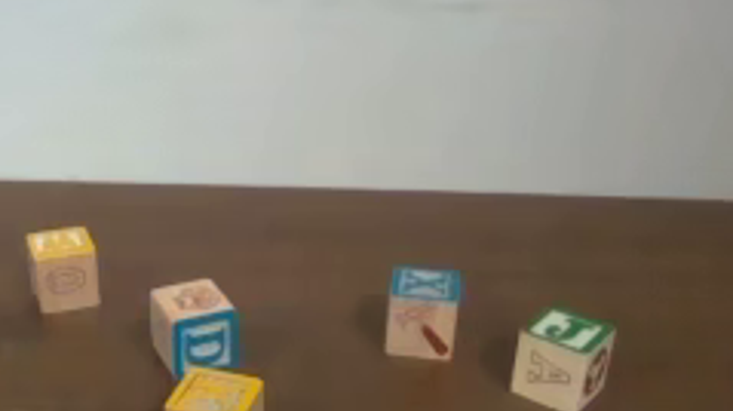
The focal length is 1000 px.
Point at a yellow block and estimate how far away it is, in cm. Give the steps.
Location: (216, 394)
Opposite edges: (175, 388), (254, 401)
Size in pixels = √((254 - 175)² + (401 - 388)²) = 80 px
Real size ≈ 3.1 cm
Distance = focal length · real size / size in pixels = 1000 · 3.1 / 80 = 38.8 cm
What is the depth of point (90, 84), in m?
0.620
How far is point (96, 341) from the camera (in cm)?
47.8
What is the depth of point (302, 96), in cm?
61.5
